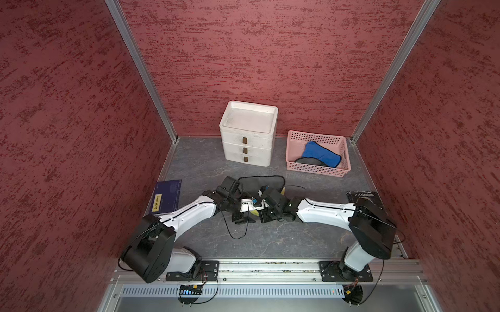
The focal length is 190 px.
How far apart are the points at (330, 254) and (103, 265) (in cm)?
88.7
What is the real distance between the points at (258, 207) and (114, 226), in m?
0.581
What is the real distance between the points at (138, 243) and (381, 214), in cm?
59.6
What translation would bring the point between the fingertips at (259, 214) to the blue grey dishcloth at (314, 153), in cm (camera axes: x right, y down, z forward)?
33.7, -28.4, 27.5
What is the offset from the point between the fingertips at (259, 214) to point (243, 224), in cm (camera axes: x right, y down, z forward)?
-7.3, 5.0, 1.3
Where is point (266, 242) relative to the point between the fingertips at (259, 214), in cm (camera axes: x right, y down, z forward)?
3.3, 11.1, -3.8
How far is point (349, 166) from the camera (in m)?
0.997
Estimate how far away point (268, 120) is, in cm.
98.3
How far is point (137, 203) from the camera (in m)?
0.898
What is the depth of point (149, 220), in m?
0.452
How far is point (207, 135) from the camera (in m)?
1.252
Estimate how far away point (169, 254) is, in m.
0.448
